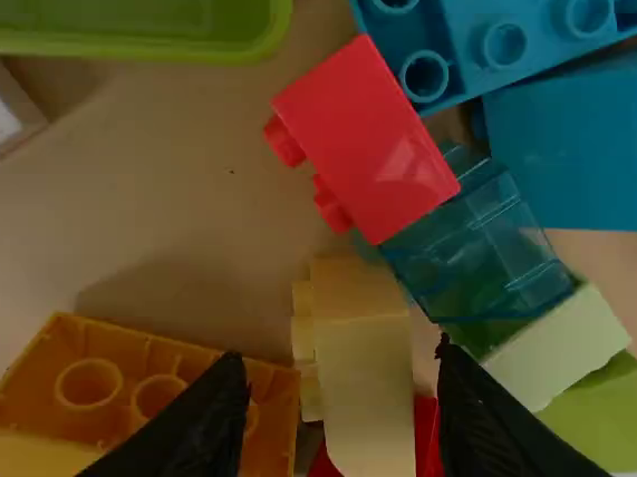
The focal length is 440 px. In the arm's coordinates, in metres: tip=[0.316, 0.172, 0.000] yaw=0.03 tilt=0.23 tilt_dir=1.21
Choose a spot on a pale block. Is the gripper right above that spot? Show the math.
Pale block: pixel (366, 388)
Going straight down, the gripper lands at: (343, 371)
Error right in the picture ≈ 0.004 m
Error up in the picture ≈ 0.001 m
Picture right, in the arm's axes = (cos(yaw), sin(yaw)) = (cos(0.03), sin(0.03)) = (1.000, 0.030)
Picture up, in the arm's axes = (-sin(yaw), cos(yaw)) = (-0.030, 1.000)
Move = error right * picture right + error up * picture up = 0.004 * (1.000, 0.030) + 0.001 * (-0.030, 1.000) = (0.004, 0.001) m
Target = tip + move = (0.316, 0.172) + (0.004, 0.001) = (0.320, 0.173) m
Distance to move = sqrt(0.004^2 + 0.001^2) = 0.004 m
Lined up (within 0.02 m)? 0.004 < 0.02, so yes
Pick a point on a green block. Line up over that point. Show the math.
Green block: pixel (555, 348)
Going straight down, the gripper lands at: (343, 371)
Error right in the picture ≈ 0.044 m
Error up in the picture ≈ 0.008 m
Picture right, in the arm's axes = (cos(yaw), sin(yaw)) = (cos(0.03), sin(0.03)) = (1.000, 0.030)
Picture up, in the arm's axes = (-sin(yaw), cos(yaw)) = (-0.030, 1.000)
Move = error right * picture right + error up * picture up = 0.044 * (1.000, 0.030) + 0.008 * (-0.030, 1.000) = (0.044, 0.009) m
Target = tip + move = (0.316, 0.172) + (0.044, 0.009) = (0.360, 0.181) m
Distance to move = sqrt(0.044^2 + 0.009^2) = 0.045 m
Already lined up (within 0.02 m)? 0.045 >= 0.02, so no
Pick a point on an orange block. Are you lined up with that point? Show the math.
Orange block: pixel (121, 364)
Going straight down, the gripper lands at: (343, 371)
Error right in the picture ≈ -0.054 m
Error up in the picture ≈ -0.006 m
Picture right, in the arm's axes = (cos(yaw), sin(yaw)) = (cos(0.03), sin(0.03)) = (1.000, 0.030)
Picture up, in the arm's axes = (-sin(yaw), cos(yaw)) = (-0.030, 1.000)
Move = error right * picture right + error up * picture up = -0.054 * (1.000, 0.030) + (-0.006) * (-0.030, 1.000) = (-0.054, -0.008) m
Target = tip + move = (0.316, 0.172) + (-0.054, -0.008) = (0.262, 0.164) m
Distance to move = sqrt((-0.054)^2 + (-0.008)^2) = 0.055 m
Lined up (within 0.02 m)? 0.055 >= 0.02, so no
